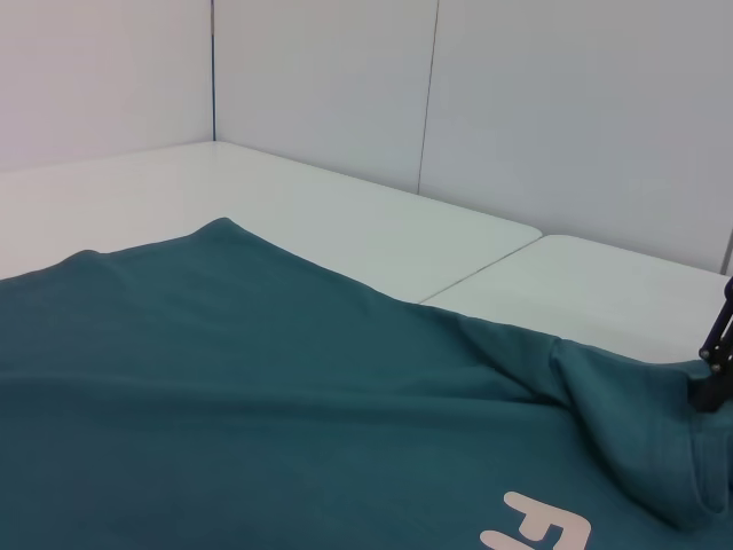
Query: Measure the straight-line distance from the point at (107, 238) to the shirt @ (229, 377). Round it.
Result: 31 centimetres
Query: Could you work out the distance between the point at (46, 174) and the point at (325, 339)? Round it.
Result: 55 centimetres
Query: Range to the shirt @ (229, 377)? Round it.
Result: 48 centimetres
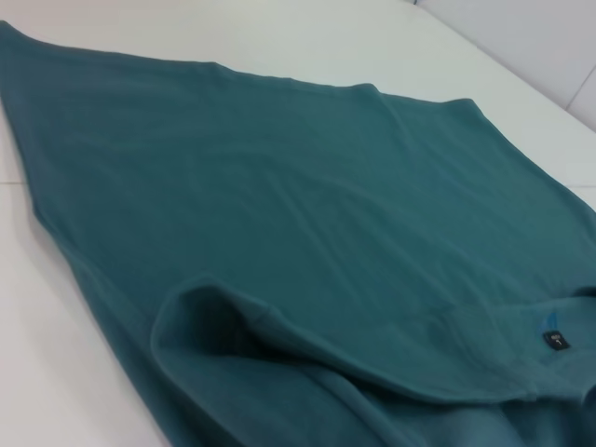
Query: Measure the straight-line distance from the point at (512, 372) to the label @ (554, 340). Round it.
Result: 6 centimetres
Query: Could you work out the distance between the shirt @ (307, 186) and the point at (179, 345)? Round it.
Result: 19 centimetres
Query: Range to the point at (512, 372)? Round it.
Result: 34 centimetres
